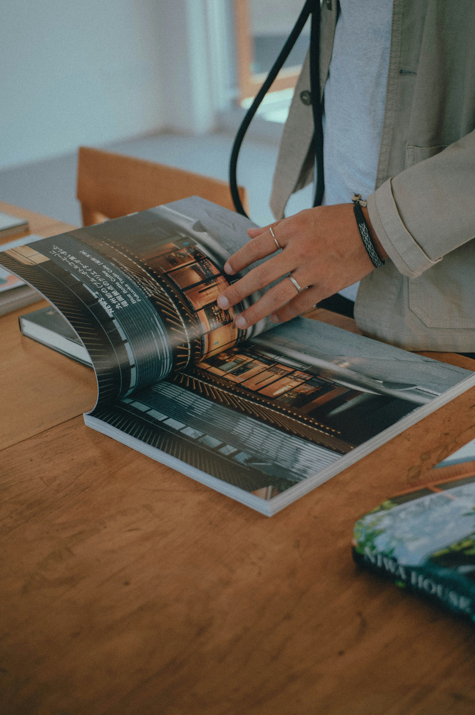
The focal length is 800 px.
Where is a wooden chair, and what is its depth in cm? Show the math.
Position in the image: (139, 185)
Endpoints: (77, 182), (246, 191)
Span in pixels = √((246 − 77)² + (191 − 182)²) = 169 px
Actual span ≈ 27.4 cm
Distance from the camera = focal length × actual span / span in pixels = 800 × 27.4 / 169 = 129.7 cm
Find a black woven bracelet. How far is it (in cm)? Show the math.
Position in the image: (365, 231)
Endpoints: (353, 194), (377, 267)
Span in pixels = √((377 − 353)² + (267 − 194)²) = 77 px
Actual span ≈ 7.6 cm
Distance from the camera = focal length × actual span / span in pixels = 800 × 7.6 / 77 = 79.0 cm
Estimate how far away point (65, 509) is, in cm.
62.7
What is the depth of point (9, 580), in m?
0.579
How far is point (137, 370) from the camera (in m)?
0.712
